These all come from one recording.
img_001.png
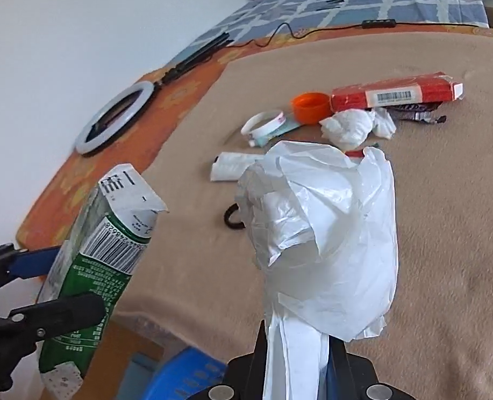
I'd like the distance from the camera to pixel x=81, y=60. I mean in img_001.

83.6 centimetres

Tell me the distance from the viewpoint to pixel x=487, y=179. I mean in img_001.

23.9 centimetres

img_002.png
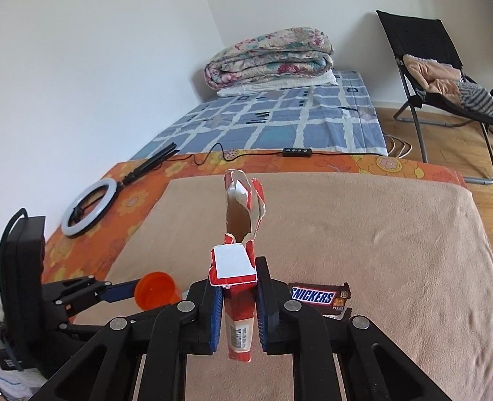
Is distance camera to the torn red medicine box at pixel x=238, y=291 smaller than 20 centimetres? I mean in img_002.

Yes

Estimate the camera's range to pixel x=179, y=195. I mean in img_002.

47.9 centimetres

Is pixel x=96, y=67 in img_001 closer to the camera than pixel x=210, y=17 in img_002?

Yes

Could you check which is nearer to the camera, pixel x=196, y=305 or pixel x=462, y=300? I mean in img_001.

Pixel x=462, y=300

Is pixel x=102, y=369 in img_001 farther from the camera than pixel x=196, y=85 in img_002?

No

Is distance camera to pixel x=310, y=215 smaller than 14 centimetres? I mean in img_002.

No

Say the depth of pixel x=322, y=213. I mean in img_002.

34.2 centimetres

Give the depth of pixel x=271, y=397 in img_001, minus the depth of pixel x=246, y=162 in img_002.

-45.6 centimetres

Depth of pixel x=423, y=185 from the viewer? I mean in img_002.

31.8 centimetres

